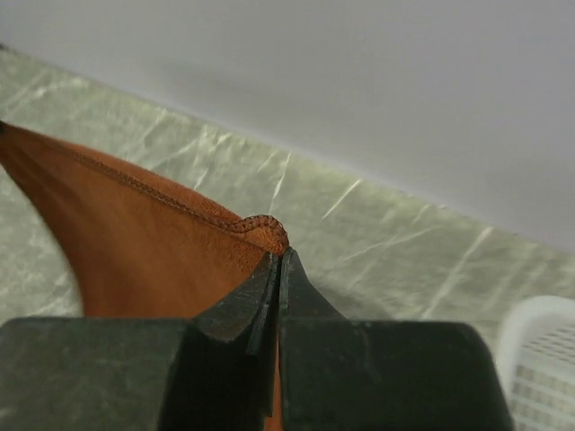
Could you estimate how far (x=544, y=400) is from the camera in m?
0.320

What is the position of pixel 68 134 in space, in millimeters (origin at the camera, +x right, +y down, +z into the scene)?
(-318, -113, 492)

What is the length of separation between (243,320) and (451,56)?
23.1 centimetres

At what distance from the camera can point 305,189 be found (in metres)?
0.421

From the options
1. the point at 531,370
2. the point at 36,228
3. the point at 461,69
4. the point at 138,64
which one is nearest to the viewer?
the point at 461,69

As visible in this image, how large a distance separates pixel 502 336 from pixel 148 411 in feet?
0.939

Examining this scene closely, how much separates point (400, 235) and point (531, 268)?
136mm

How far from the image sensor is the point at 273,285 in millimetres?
103

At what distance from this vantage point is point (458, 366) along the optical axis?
0.102 feet

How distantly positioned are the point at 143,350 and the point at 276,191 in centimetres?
39.4

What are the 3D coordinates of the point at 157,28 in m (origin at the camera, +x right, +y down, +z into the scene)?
(-0.133, -0.180, 0.339)

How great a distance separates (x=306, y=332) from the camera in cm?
3.3

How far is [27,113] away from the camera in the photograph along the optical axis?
51.4cm

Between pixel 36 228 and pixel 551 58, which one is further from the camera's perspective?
pixel 36 228

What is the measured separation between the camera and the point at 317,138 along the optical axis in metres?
0.391

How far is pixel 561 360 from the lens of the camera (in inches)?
12.47

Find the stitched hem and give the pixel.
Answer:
(260, 229)

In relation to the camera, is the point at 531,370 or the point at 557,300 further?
the point at 531,370
